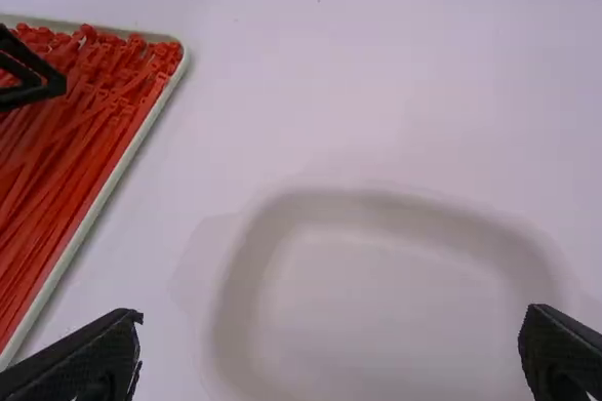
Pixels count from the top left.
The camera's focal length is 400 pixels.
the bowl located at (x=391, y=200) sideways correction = Right 0.037 m
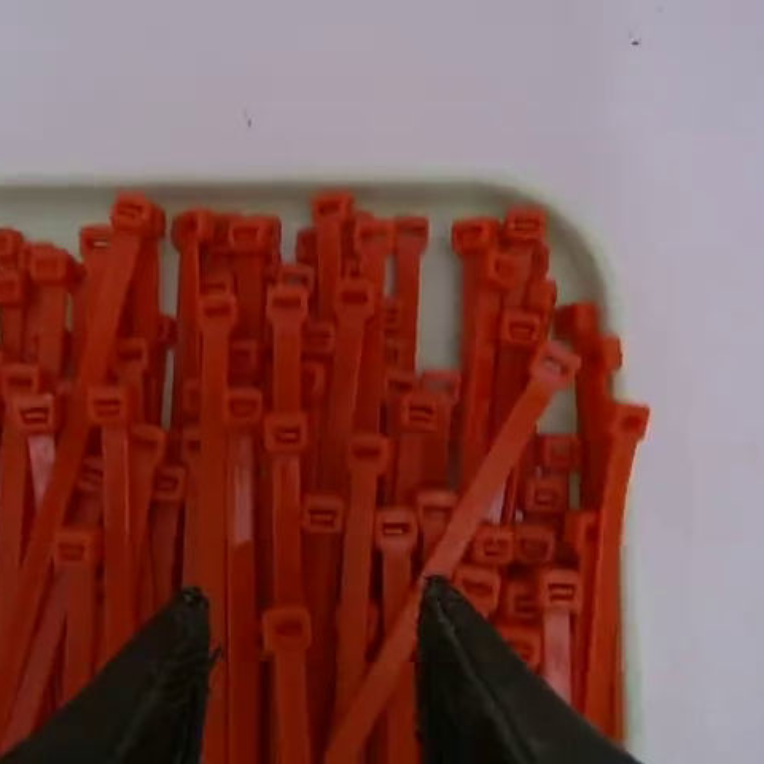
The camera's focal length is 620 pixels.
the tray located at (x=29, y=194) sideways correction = Left 0.073 m
